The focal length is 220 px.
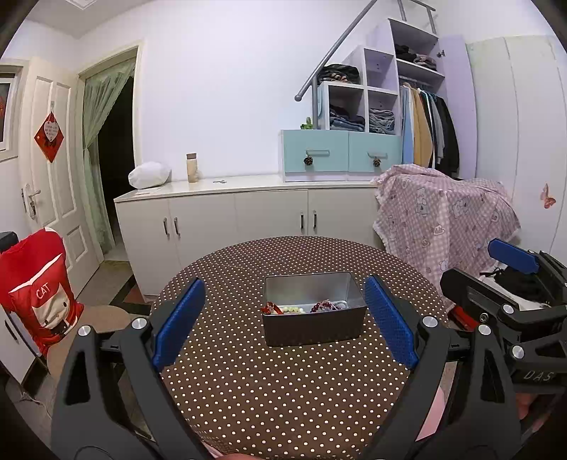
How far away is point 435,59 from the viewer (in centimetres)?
103.1

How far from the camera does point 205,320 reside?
32.0cm

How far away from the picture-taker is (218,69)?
1238 mm

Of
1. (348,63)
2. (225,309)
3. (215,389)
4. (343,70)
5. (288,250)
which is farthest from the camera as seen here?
(348,63)

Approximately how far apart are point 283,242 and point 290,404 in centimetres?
45.4

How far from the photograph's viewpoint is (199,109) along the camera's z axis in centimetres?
132.2

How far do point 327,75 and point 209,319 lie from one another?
1306mm

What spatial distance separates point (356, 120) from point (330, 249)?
36.00 inches

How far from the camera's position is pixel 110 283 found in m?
1.396

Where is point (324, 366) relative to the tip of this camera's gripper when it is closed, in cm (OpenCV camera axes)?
(5.2, 16.0, 10.7)

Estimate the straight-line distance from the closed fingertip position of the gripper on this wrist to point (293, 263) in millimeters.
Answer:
381

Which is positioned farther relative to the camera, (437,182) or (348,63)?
(348,63)

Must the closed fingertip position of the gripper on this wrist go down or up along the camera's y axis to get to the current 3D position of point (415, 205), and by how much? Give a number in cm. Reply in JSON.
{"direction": "up", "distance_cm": 10.0}

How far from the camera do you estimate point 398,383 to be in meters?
0.190

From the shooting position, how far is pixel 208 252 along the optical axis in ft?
3.809

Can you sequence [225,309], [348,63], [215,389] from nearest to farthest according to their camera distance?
1. [215,389]
2. [225,309]
3. [348,63]

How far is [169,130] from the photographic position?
1346 mm

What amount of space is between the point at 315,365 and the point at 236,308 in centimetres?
17.5

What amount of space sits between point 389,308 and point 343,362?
221 millimetres

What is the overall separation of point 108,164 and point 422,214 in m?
2.665

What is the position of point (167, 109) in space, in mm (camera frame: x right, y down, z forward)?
(-862, -803, 1295)

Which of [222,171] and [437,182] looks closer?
[437,182]

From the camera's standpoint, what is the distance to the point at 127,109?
1.423 metres

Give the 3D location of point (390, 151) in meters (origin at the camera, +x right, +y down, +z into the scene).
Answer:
(0.634, -0.405, 1.161)

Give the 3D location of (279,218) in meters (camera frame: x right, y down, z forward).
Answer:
(-0.027, -0.001, 1.138)

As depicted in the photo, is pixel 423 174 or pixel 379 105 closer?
pixel 423 174

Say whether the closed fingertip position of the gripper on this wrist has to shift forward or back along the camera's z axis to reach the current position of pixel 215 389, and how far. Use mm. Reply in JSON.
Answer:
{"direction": "forward", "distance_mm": 68}
